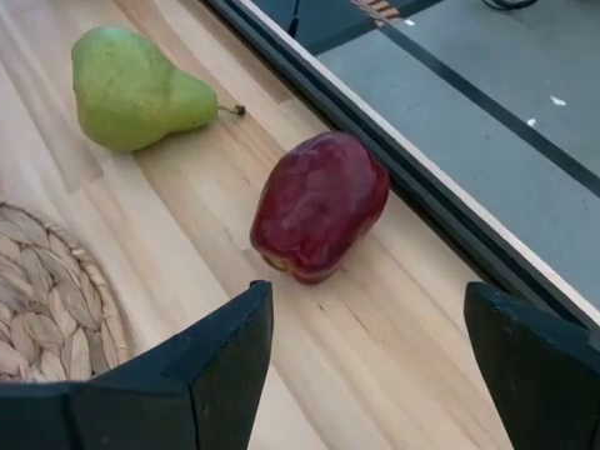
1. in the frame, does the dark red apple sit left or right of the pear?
Right
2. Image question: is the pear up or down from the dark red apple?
Up
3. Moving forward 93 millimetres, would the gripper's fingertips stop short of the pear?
Yes
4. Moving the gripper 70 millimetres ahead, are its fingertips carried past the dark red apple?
No
